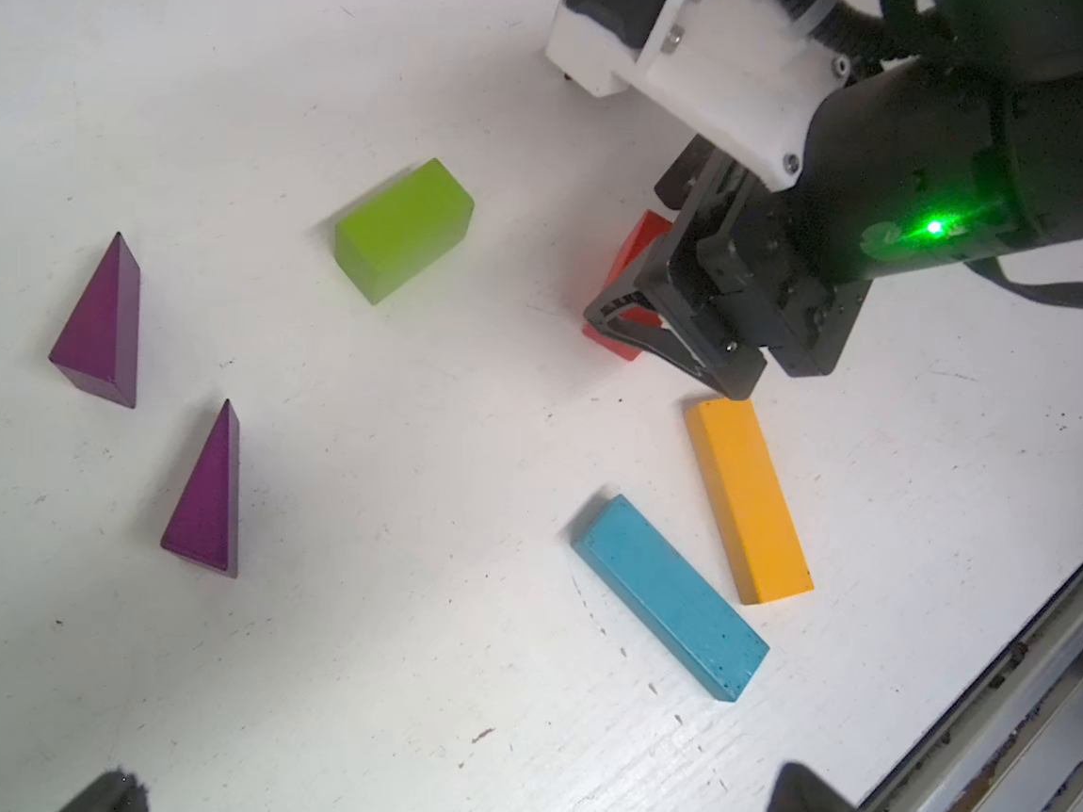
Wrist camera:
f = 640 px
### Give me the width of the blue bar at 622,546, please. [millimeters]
Close to 31 mm.

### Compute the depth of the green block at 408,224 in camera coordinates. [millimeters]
Depth: 286 mm.

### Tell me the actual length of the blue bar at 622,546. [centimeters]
It's 9.0 cm long.

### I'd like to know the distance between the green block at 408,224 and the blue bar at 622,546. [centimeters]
About 16.4 cm.

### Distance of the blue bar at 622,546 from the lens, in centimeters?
About 27.7 cm.

